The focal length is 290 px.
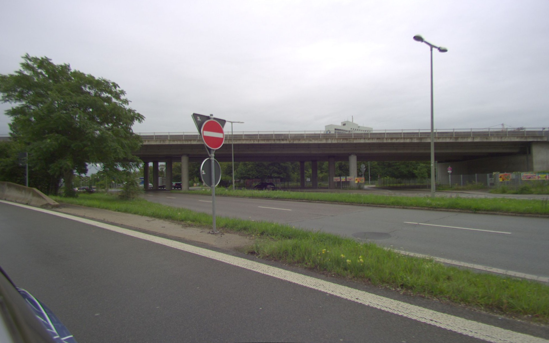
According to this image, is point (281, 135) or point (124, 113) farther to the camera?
point (281, 135)

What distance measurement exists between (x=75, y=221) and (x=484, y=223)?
1290 centimetres

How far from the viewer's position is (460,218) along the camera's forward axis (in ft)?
33.1

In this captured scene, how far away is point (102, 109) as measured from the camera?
19.8 meters

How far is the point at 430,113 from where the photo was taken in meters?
15.2

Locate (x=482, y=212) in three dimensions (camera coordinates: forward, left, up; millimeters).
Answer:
(11172, -8309, -1601)

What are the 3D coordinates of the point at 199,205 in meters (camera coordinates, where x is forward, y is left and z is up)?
(20.59, 5.11, -2.41)

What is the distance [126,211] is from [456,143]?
150 feet

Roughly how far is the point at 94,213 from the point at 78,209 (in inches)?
94.4

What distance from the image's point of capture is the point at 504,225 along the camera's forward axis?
8.44 metres

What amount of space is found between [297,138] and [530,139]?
103 ft

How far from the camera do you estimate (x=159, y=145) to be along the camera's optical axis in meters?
43.5

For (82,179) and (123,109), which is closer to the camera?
(123,109)

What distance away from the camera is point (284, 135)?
42703 millimetres

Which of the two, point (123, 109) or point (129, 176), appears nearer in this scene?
point (123, 109)

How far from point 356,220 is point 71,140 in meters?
19.4

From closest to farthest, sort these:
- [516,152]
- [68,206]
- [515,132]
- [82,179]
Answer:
[68,206]
[82,179]
[515,132]
[516,152]

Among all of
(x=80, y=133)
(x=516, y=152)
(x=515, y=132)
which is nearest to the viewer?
(x=80, y=133)

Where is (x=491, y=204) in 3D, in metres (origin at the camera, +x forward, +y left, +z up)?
(11.58, -8.96, -1.34)

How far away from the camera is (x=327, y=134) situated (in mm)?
42930

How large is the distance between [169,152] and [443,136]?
1650 inches

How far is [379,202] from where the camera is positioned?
49.6ft

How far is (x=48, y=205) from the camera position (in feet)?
42.0
